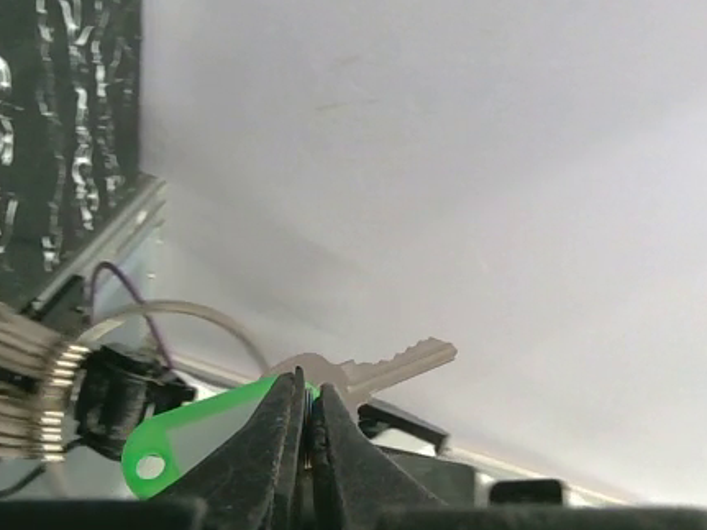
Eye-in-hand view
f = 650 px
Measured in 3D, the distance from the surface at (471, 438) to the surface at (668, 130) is 0.482 m.
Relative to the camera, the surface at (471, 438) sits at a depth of 0.900 m.
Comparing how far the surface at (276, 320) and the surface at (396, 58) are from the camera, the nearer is the surface at (396, 58).
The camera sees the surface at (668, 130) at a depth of 0.610 m.
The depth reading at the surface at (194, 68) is 0.663 m.
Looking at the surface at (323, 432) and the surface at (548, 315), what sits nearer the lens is the surface at (323, 432).
